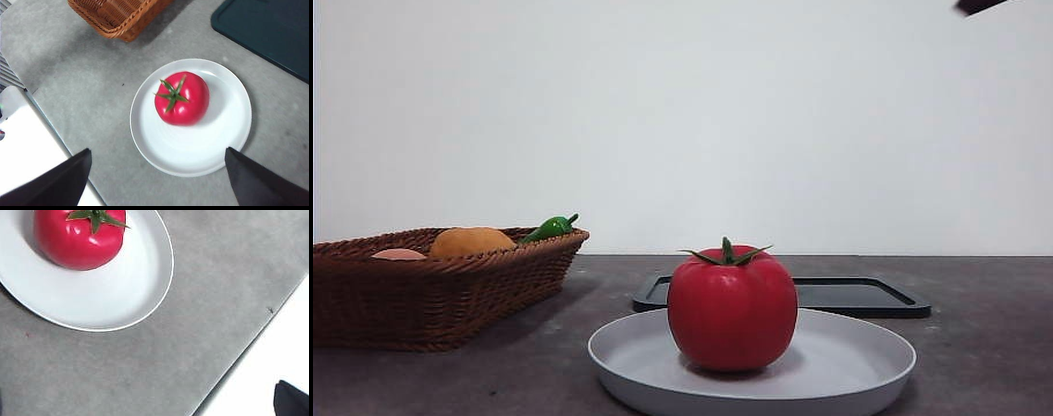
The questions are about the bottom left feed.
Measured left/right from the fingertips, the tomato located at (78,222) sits 5.2cm to the left.
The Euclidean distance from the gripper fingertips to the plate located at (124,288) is 28.6cm.
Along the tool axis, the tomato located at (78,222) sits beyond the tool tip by 24.6cm.
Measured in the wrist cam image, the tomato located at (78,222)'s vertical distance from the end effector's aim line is 0.4cm up.
